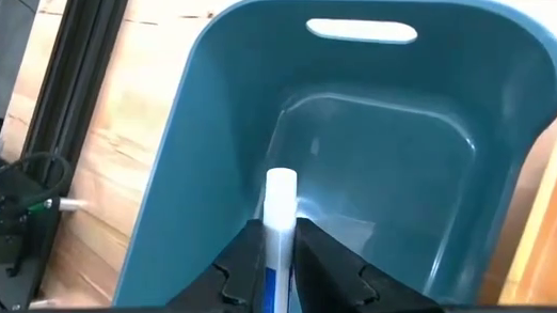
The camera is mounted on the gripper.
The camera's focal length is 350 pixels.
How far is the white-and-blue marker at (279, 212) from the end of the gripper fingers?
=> ~1.4 centimetres
